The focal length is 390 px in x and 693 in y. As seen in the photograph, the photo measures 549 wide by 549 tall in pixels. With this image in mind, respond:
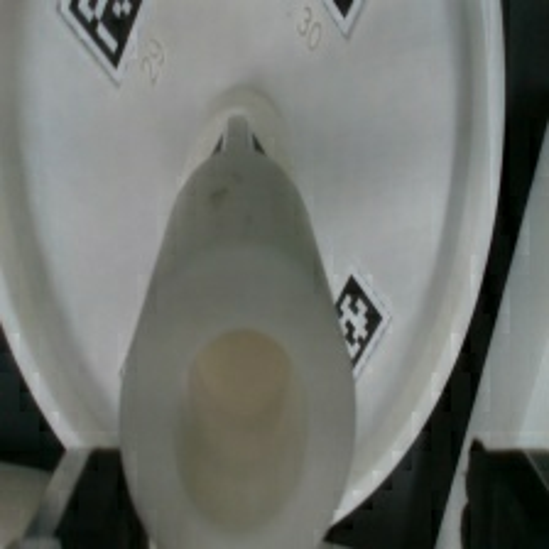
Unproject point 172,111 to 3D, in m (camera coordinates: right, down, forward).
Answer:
(-0.042, -0.035, 0.153)

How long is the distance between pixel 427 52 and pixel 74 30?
0.442 feet

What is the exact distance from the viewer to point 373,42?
15.2 centimetres

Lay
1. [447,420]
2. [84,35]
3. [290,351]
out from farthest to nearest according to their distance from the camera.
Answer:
[447,420], [84,35], [290,351]

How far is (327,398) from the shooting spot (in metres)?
0.07

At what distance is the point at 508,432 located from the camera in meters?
0.17

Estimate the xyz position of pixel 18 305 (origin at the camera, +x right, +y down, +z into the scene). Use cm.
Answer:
(-10.5, 0.8, 15.7)

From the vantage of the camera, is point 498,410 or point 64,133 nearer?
point 64,133

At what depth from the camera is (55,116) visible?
15.1 centimetres

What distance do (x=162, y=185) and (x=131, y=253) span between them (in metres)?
0.02

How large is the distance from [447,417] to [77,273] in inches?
7.04

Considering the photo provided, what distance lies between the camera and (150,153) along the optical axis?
0.513 ft

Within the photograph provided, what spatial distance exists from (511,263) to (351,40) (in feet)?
0.31

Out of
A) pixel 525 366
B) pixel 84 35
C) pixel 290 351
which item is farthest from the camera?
pixel 525 366

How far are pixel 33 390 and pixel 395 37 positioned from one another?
0.17 metres

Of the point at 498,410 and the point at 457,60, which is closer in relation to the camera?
the point at 457,60

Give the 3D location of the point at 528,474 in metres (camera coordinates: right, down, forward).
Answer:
(0.047, 0.022, 0.073)

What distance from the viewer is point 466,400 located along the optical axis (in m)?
0.20

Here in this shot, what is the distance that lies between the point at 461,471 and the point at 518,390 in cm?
4.3

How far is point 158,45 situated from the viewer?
0.15 metres

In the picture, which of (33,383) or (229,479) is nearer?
(229,479)

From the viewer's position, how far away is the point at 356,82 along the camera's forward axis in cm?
15.5

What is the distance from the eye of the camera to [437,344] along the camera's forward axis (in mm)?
180
